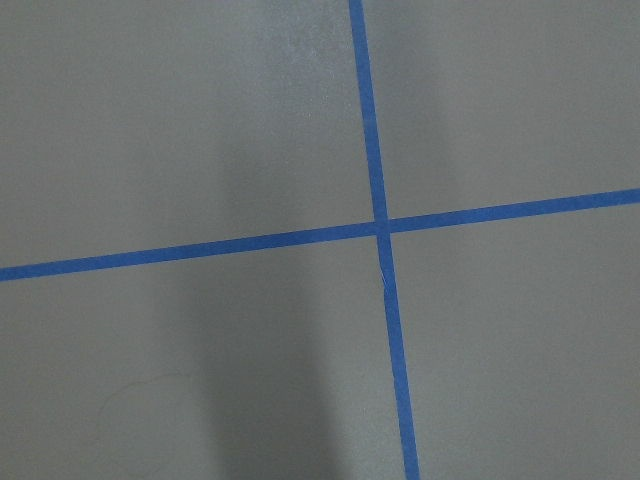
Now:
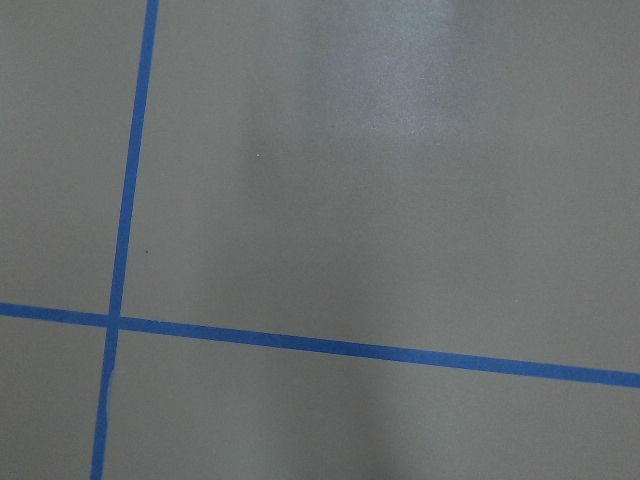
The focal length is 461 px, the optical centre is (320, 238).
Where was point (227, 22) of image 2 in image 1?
out of view
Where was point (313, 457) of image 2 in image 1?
[89, 374]
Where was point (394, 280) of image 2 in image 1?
[130, 188]
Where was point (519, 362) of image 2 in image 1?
[258, 238]
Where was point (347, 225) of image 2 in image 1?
[77, 146]
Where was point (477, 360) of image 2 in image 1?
[220, 246]
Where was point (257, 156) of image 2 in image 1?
out of view
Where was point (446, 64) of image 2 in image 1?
out of view
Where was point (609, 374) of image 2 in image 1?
[340, 230]
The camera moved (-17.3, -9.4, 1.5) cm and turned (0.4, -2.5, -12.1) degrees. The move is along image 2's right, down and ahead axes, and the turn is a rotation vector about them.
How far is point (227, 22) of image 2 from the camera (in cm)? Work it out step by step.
Same point in image 1: out of view, so can't triangulate
Estimated depth ≈ 36.6 cm
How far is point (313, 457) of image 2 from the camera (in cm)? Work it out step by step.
Same point in image 1: (89, 374)
Lens distortion: small
Without the rotation = (89, 374) rotated by (-0.4, 2.5, 12.1) degrees = (90, 326)
Parallax in x = 90 − 313 = -223 px
Pixels from centre = 90 − 320 = -230 px
Depth = (focal length × move right − pixels from centre × move ahead) ÷ parallax = (461 × (-17.3) − (-230) × 1.5) ÷ (-223) = (-7975.3 − (-345)) ÷ (-223) = -7630.3 ÷ (-223) = 34.2 cm
